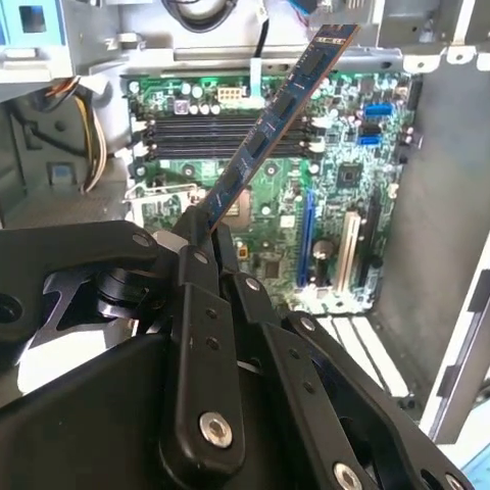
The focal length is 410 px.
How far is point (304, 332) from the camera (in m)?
0.110
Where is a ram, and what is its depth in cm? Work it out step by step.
Location: (277, 123)
Edges: (205, 216), (343, 24)
Apparent size = √((343 − 205)² + (216 − 24)²) = 236 px
Real size ≈ 8.3 cm
Depth = focal length × real size ÷ apparent size = 410 × 8.3 ÷ 236 = 14.4 cm
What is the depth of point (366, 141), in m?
0.346
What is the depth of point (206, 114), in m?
0.339
